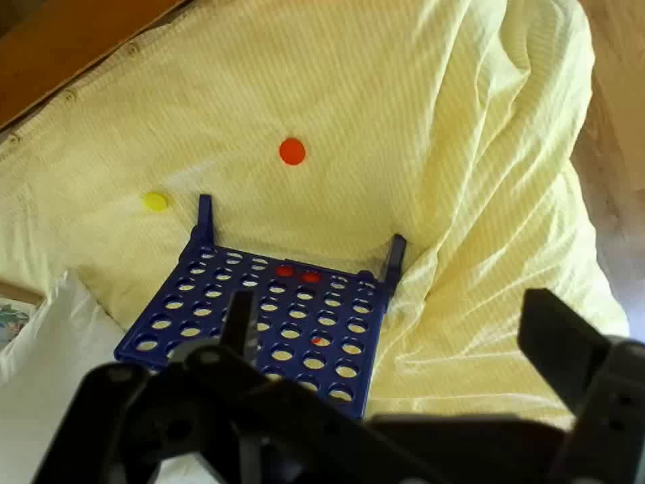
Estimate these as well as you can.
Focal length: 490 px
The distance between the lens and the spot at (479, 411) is 72.1 cm.
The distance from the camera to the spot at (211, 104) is 57.5 cm.
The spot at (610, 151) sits 127.4 cm from the camera.
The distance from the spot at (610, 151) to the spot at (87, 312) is 125.4 cm.
